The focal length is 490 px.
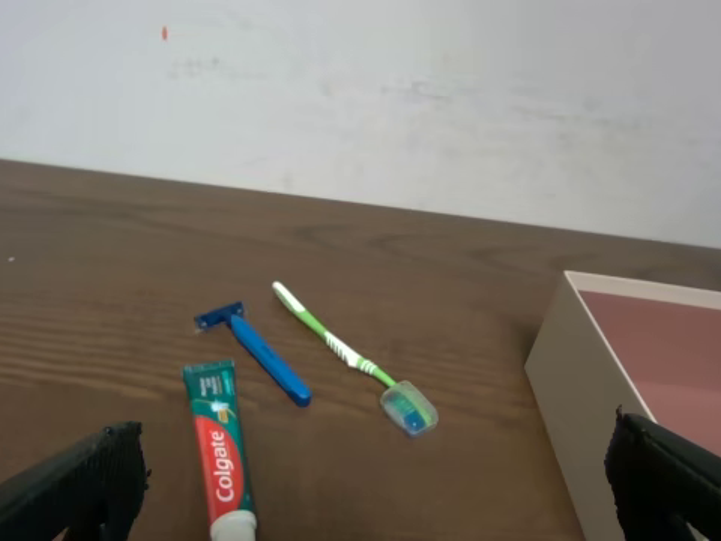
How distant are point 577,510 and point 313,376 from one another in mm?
187

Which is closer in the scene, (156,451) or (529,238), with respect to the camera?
(156,451)

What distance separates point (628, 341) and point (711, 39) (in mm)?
391

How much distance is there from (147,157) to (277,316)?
319 millimetres

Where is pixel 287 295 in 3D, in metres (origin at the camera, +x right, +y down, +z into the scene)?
(-0.061, 0.021, 0.409)

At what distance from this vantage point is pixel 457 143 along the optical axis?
1.920ft

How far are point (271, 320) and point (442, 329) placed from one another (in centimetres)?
14.4

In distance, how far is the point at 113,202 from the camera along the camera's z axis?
53.5cm

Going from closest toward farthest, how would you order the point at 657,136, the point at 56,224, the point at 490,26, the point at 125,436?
the point at 125,436 < the point at 56,224 < the point at 490,26 < the point at 657,136

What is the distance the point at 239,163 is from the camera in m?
0.597

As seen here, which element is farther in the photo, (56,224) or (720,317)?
(56,224)

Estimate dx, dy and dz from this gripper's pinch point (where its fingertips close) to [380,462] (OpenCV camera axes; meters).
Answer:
(0.012, 0.082, 0.199)

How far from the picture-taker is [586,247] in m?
0.609

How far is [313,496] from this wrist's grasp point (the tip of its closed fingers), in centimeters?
19.8

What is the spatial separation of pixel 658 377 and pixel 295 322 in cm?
29.7

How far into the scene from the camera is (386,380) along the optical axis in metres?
0.343

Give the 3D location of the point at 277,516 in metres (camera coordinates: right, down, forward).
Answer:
(-0.044, 0.129, 0.256)

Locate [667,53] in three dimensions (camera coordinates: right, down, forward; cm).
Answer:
(34.2, -24.2, 53.3)

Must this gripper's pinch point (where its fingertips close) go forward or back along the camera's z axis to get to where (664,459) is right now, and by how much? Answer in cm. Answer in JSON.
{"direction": "back", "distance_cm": 1.8}

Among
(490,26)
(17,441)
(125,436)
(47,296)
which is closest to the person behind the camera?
(125,436)

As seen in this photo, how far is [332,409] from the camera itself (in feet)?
1.068

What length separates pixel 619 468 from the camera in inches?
3.54

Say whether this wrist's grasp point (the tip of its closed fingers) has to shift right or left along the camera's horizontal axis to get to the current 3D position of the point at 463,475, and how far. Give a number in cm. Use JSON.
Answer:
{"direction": "right", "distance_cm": 6.2}

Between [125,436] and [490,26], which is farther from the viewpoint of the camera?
[490,26]

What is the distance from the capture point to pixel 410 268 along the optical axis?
50.3 centimetres

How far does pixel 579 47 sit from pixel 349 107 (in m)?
0.262

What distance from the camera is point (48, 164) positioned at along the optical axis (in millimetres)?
595
